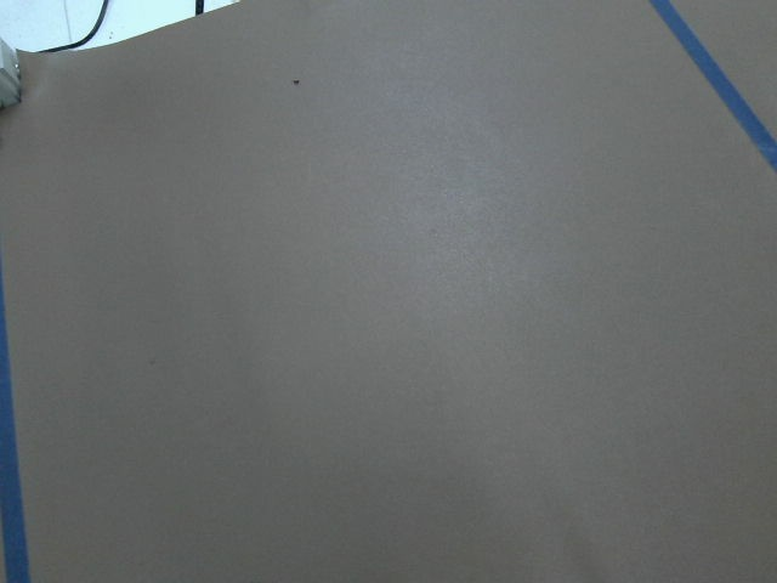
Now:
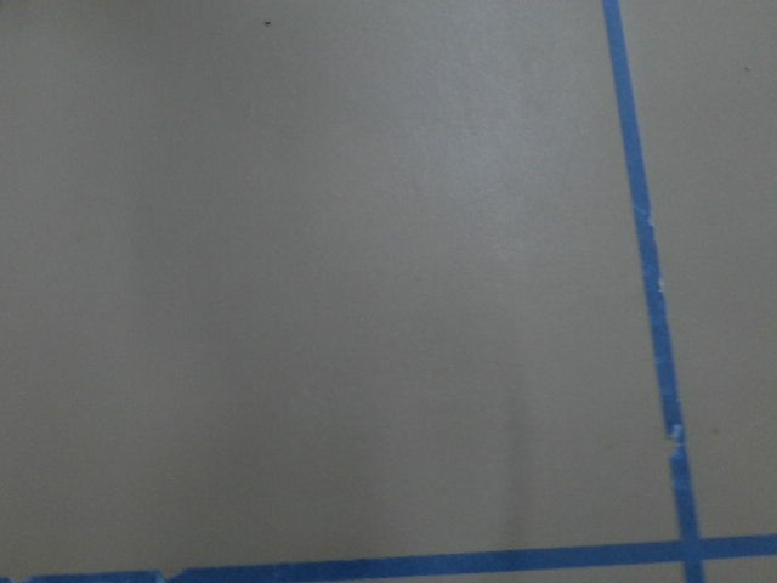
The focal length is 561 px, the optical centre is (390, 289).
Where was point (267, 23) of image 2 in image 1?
[296, 82]
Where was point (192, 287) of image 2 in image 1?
[300, 378]
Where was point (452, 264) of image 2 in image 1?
[589, 265]
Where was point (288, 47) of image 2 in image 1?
[324, 101]
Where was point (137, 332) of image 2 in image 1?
[250, 451]
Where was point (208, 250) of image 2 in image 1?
[305, 331]
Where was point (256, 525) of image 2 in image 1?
out of view
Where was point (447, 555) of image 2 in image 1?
out of view
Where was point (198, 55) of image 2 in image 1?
[230, 134]
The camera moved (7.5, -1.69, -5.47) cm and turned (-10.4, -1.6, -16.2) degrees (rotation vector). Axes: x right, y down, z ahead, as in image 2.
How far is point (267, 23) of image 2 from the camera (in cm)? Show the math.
Same point in image 1: (296, 82)
Lens distortion: small
Corrected for the turn = (296, 82) rotated by (10.4, 1.6, 16.2) degrees = (386, -60)
Shift in x = 386 - 267 = 119 px
Pixels from centre = 386 - 390 = -4 px
Depth = (focal length · move right - pixels from centre · move ahead) / shift = (561 · 7.5 - (-4) · (-5.47)) / 119 = (4207.5 - 21.88) / 119 = 4185.62 / 119 = 35.2 cm
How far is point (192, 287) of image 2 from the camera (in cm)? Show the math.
Same point in image 1: (300, 378)
Lens distortion: small
Corrected for the turn = (300, 378) rotated by (10.4, 1.6, 16.2) degrees = (310, 251)
Shift in x = 310 - 192 = 118 px
Pixels from centre = 310 - 390 = -80 px
Depth = (focal length · move right - pixels from centre · move ahead) / shift = (561 · 7.5 - (-80) · (-5.47)) / 118 = (4207.5 - 437.6) / 118 = 3769.9 / 118 = 31.9 cm
